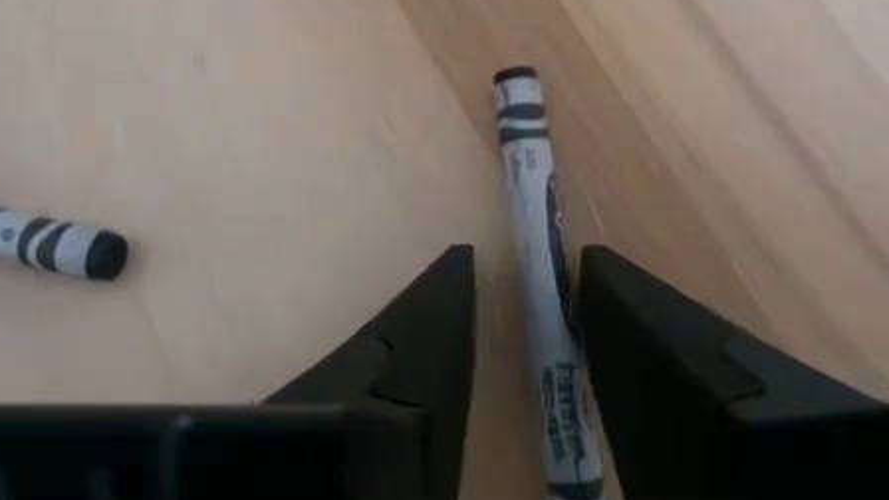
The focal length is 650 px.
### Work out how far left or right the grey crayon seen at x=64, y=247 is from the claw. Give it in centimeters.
left: 7.3 centimeters

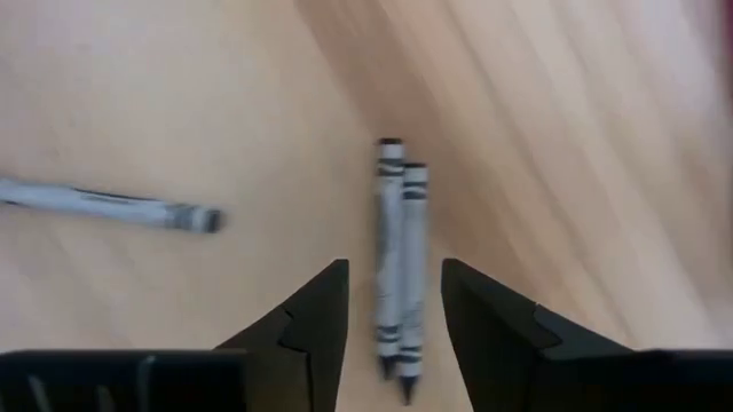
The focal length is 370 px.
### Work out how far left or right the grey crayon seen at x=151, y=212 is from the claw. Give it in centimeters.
left: 8.4 centimeters

